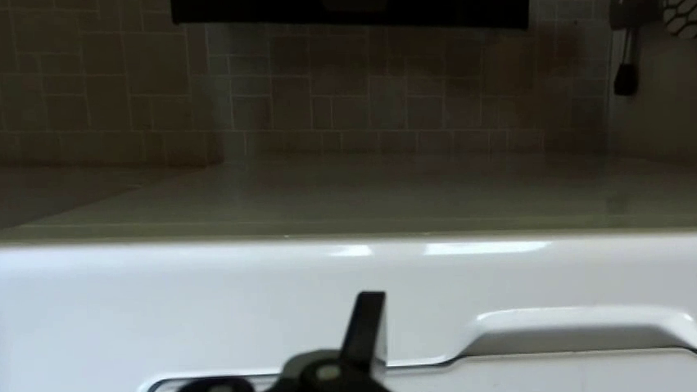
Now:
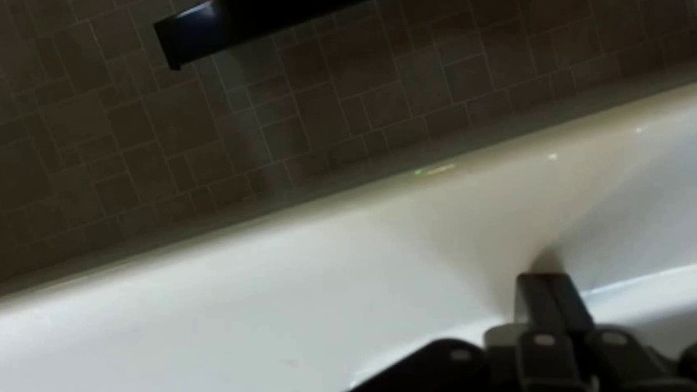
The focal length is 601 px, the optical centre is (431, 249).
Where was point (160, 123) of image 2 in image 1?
[134, 61]
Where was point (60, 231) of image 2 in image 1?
out of view
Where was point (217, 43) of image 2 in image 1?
[222, 14]
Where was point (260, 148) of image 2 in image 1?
[225, 114]
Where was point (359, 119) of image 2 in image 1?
[324, 117]
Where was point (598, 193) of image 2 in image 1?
[609, 264]
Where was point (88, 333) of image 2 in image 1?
[347, 267]
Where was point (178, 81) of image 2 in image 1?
[165, 30]
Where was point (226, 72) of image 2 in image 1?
[214, 37]
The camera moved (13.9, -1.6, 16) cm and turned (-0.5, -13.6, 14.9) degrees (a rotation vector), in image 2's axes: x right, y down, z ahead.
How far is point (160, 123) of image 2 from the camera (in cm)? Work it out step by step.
In image 1: (134, 61)
Lens distortion: small
Without the rotation = (134, 61) rotated by (0.5, 13.6, -14.9) degrees = (259, 130)
Parallax in x = 259 − 160 = 99 px
Pixels from centre = 259 − 431 = -172 px
Depth = (focal length × move right − pixels from centre × move ahead) / parallax = (601 × 13.9 − (-172) × 16) / 99 = (8353.9 − (-2752)) / 99 = 11105.9 / 99 = 112.2 cm
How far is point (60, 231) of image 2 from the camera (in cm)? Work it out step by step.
In image 1: out of view, so can't triangulate
Depth ≈ 118.2 cm
